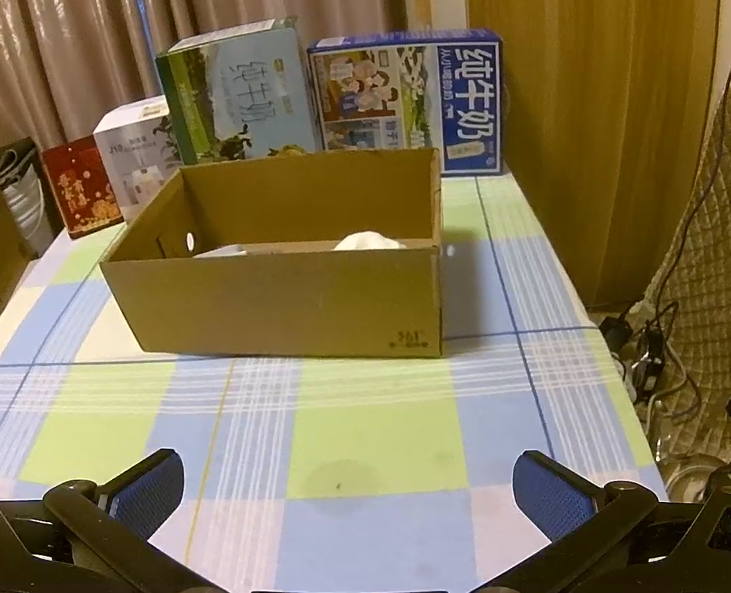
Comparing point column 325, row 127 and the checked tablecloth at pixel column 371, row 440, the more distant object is point column 325, row 127.
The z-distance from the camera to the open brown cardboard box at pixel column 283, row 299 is 0.462 m.
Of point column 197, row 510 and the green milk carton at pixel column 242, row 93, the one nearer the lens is point column 197, row 510.
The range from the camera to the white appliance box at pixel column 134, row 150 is 0.701 m.
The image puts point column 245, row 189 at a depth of 0.631 m.
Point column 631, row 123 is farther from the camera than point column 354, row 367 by 0.326 m.
